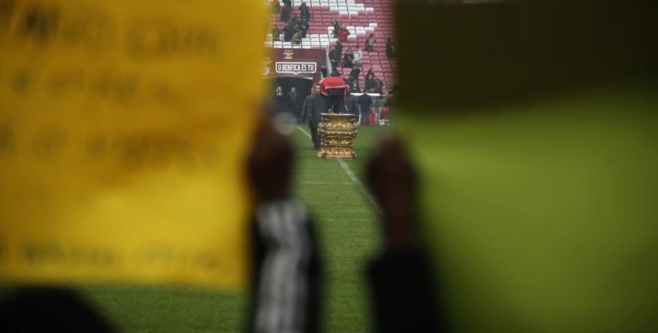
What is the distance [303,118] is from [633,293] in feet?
65.3

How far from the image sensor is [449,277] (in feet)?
6.45

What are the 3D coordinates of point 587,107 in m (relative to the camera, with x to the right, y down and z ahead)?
(0.51, -0.12, 1.94)

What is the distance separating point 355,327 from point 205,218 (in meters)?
3.09

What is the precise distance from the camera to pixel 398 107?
1.99 meters

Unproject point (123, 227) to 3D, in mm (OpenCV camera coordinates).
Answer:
(-425, 127, 2047)

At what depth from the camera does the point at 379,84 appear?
3453 cm

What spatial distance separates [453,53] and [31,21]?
867 mm

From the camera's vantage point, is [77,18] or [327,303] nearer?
[77,18]

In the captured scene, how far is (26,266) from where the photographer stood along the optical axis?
6.72 feet

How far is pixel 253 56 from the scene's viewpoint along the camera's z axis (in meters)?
2.01

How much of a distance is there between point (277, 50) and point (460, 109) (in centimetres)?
3247

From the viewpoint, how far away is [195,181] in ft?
6.63

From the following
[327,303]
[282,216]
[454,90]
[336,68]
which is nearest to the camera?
[282,216]

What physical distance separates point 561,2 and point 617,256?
51 cm

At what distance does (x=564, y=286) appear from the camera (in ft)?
6.31

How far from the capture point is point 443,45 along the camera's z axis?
1977 mm

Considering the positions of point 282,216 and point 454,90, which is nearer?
point 282,216

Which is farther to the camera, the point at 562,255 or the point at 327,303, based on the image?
the point at 327,303

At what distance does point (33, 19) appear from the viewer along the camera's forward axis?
6.67ft

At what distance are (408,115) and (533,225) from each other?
33cm

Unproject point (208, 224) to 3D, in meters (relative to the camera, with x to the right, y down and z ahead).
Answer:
(-0.25, 0.12, 2.03)

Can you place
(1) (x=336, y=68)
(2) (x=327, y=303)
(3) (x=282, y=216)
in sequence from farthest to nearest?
1. (1) (x=336, y=68)
2. (2) (x=327, y=303)
3. (3) (x=282, y=216)
